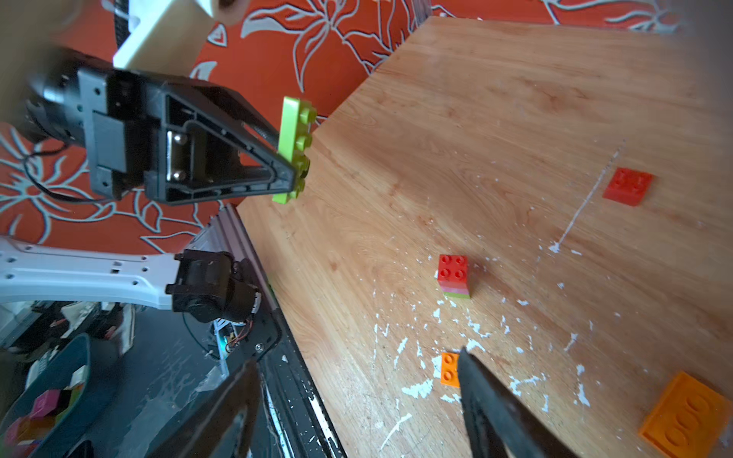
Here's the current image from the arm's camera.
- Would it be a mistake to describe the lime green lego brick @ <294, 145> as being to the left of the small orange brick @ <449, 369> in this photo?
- no
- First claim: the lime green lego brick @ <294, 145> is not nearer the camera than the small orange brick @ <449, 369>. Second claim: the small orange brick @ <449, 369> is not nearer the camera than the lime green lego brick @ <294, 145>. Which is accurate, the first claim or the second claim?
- the second claim
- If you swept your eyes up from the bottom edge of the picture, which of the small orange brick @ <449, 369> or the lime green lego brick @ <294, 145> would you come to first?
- the small orange brick
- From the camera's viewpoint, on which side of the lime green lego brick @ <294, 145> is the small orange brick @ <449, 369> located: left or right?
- right
